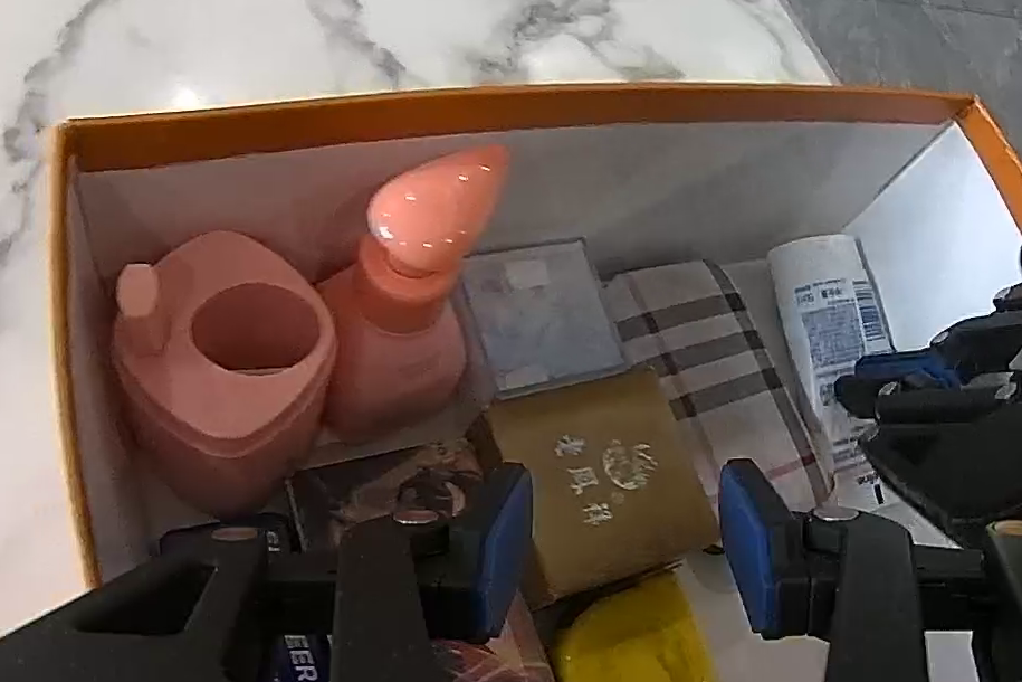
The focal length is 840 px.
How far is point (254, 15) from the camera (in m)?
0.313
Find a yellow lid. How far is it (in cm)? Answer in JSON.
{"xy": [636, 655], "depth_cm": 22.8}
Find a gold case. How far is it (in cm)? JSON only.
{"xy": [611, 484], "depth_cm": 22.8}
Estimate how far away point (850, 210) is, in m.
0.336
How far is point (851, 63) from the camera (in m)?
1.197
